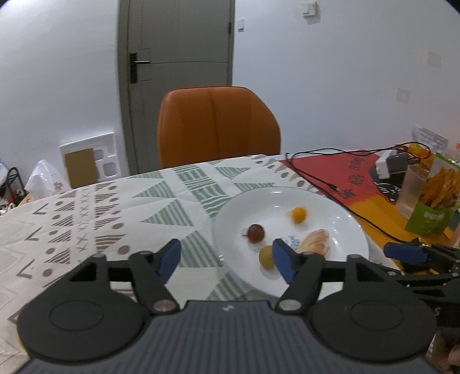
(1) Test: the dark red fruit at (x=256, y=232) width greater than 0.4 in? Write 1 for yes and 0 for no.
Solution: 1
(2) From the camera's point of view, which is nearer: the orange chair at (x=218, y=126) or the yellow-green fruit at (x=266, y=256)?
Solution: The yellow-green fruit.
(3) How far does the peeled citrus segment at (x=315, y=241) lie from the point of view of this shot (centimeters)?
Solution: Around 25.5 cm.
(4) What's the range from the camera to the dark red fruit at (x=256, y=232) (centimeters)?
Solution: Around 26.8 cm.
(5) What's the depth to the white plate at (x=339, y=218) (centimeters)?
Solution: Around 28.4 cm.
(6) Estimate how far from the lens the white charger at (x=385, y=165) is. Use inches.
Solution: Around 18.0 in.
